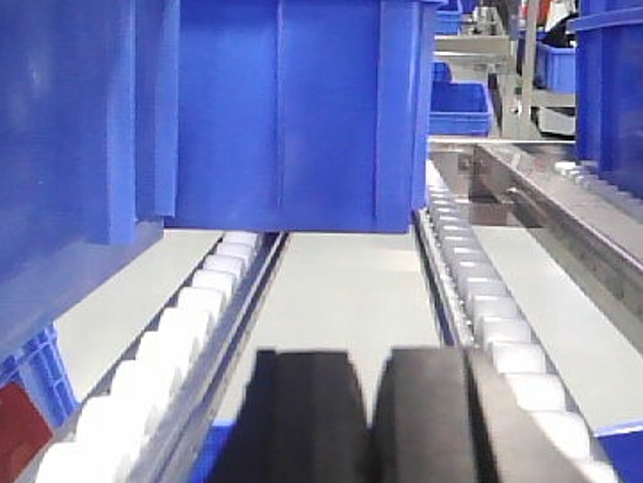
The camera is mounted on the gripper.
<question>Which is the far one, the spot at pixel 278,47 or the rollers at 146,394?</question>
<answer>the spot at pixel 278,47</answer>
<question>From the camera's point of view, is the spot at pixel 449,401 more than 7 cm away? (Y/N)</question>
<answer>Y</answer>
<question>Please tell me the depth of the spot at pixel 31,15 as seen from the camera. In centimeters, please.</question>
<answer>roughly 27.3 cm</answer>
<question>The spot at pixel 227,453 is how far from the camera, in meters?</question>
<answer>roughly 0.096 m</answer>
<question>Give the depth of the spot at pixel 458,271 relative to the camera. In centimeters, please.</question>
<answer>roughly 52.1 cm</answer>
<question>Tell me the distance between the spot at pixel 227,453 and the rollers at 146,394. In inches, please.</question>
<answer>roughly 10.6 in</answer>
